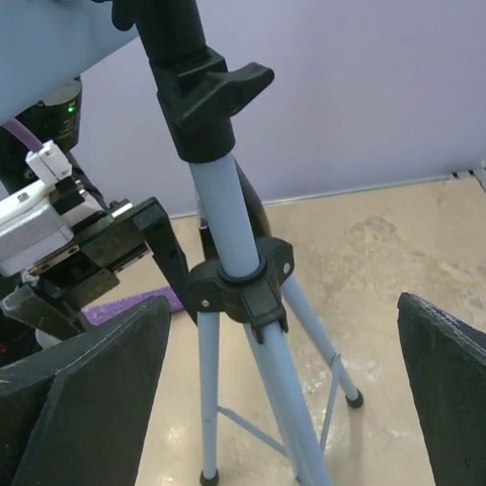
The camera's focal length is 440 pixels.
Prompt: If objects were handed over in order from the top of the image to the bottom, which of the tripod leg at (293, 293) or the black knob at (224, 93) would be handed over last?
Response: The tripod leg.

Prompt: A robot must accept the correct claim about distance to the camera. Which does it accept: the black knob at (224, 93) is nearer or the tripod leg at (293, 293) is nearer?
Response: The black knob is nearer.

